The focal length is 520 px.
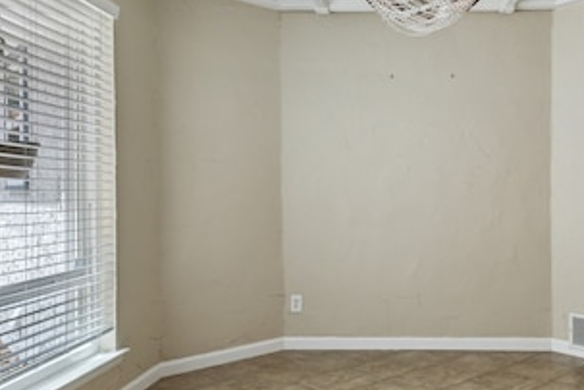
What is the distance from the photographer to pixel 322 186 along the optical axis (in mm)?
3707

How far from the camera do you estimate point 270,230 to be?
3.72 meters

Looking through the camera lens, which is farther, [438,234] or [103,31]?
[438,234]

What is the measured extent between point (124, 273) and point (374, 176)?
1.67m

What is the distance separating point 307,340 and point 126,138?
1.80m

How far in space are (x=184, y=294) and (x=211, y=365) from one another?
500mm

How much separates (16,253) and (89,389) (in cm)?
76

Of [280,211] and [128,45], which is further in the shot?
[280,211]

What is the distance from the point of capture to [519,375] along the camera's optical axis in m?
2.94

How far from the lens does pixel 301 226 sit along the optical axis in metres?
3.75

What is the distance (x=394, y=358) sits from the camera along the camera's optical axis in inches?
134

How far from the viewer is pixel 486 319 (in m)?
3.46

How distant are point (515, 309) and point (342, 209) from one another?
1414 mm

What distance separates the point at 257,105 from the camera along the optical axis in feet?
12.0

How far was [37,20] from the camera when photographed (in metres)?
2.48

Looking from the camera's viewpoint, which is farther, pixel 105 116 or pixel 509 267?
pixel 509 267

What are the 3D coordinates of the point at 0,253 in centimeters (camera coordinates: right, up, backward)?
(-108, -23, -228)

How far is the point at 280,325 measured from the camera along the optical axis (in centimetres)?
376

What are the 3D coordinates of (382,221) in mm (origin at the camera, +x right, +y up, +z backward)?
(660, -183, -3615)

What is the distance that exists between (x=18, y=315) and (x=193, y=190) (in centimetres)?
128

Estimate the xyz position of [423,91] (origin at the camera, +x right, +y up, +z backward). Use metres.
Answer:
(0.93, 0.73, -3.53)
